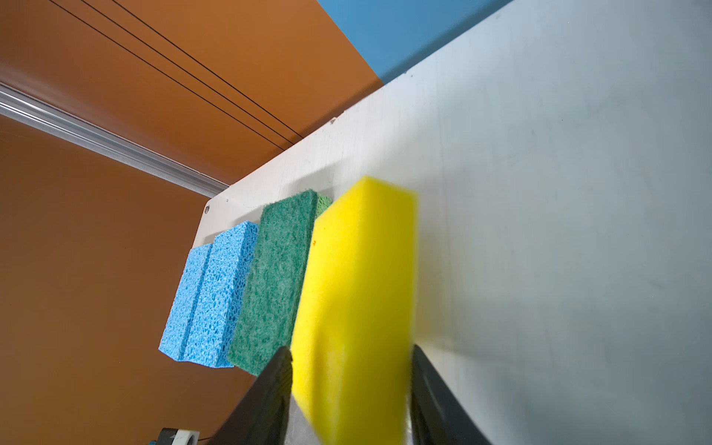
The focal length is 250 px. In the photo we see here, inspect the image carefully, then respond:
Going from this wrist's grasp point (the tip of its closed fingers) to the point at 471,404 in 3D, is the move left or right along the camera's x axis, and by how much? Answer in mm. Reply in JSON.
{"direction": "right", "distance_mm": 47}

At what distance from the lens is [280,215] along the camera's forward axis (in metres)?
0.197

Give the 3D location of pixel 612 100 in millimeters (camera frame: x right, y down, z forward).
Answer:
(100, -41, 94)

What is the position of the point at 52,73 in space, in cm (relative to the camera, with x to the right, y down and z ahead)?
(-52.1, -23.4, 44.1)

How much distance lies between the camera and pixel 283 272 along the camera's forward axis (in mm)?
169

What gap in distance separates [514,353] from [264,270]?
0.510 ft

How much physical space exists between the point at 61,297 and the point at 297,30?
2.272ft

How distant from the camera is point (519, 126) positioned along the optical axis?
11.4cm

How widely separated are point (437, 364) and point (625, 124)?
0.360 ft

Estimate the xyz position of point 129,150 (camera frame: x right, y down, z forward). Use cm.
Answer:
(-53.8, -15.2, 61.8)

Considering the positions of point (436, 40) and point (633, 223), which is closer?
point (633, 223)

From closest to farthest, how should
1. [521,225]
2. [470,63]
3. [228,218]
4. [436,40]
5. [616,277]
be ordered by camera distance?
[616,277] < [521,225] < [470,63] < [436,40] < [228,218]

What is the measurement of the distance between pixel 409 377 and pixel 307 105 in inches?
16.42

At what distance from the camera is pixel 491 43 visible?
0.455 ft

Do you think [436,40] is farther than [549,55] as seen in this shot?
Yes

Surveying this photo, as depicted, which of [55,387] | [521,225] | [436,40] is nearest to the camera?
[521,225]

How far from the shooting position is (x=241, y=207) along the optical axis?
0.313 metres

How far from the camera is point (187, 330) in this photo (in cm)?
27.3

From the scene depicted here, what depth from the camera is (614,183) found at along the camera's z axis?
0.282 ft

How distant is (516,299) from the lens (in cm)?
9.4

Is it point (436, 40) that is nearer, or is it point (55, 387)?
point (436, 40)

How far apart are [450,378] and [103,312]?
0.771 metres

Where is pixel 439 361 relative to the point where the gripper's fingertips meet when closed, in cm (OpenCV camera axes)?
(4.0, 0.7, 1.1)

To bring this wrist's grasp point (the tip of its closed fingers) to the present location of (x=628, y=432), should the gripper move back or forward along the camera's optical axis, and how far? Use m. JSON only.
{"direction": "back", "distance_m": 0.026}

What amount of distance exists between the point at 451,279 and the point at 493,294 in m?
0.018

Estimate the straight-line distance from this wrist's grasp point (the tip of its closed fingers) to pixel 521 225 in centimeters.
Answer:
8.6

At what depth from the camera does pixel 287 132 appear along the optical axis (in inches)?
19.51
